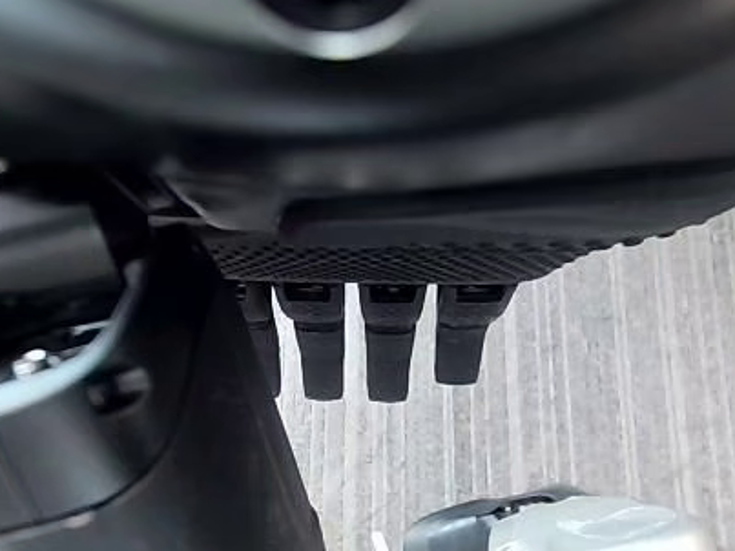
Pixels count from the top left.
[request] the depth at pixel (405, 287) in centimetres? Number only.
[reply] 12.7
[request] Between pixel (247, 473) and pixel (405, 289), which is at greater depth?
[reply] pixel (405, 289)
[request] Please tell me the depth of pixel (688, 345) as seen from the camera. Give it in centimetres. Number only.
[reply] 57.9
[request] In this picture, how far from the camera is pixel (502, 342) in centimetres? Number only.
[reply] 61.2
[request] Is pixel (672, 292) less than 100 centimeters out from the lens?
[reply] Yes
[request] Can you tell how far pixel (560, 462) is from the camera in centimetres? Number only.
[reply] 56.5
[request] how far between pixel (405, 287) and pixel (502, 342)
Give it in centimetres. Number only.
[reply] 51.1
